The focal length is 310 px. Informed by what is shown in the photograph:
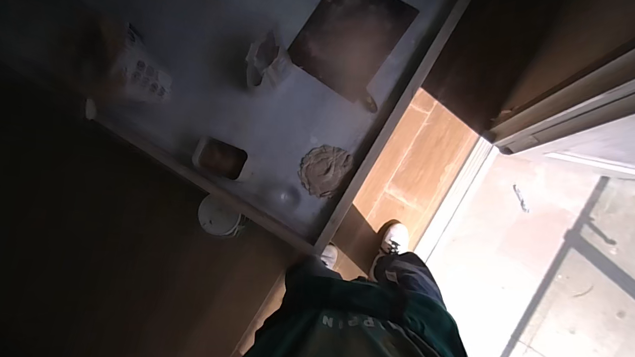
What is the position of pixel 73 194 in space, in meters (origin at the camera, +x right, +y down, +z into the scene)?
(-0.971, 0.064, 1.236)

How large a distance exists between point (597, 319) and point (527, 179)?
2.093 feet

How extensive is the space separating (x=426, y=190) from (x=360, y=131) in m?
0.507

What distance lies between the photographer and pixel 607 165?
126.1 centimetres

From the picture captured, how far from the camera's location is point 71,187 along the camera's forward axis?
1221 mm

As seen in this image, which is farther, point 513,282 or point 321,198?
point 513,282

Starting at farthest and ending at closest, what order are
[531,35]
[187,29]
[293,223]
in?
[531,35]
[187,29]
[293,223]

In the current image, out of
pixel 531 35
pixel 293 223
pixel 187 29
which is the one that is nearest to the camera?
pixel 293 223

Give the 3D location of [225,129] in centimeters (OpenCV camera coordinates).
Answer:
(-33.8, -18.0, 113.7)

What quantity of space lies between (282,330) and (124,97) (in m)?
1.014

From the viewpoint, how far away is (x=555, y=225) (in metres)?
1.354

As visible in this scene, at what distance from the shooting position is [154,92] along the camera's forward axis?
3.672ft

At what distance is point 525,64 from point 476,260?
881 mm

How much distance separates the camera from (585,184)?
1329 millimetres

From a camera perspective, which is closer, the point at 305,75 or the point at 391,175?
the point at 305,75

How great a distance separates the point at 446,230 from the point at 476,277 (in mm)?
247

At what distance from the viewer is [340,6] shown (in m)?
1.136

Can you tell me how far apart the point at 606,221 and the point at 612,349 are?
528 mm

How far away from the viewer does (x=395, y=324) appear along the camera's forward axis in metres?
0.418

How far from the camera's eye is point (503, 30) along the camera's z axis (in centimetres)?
132.4

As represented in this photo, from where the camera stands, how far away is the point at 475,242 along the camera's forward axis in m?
1.385

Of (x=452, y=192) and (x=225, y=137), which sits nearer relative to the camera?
(x=225, y=137)

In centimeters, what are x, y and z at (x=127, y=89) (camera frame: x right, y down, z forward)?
(-63.7, -29.8, 104.0)
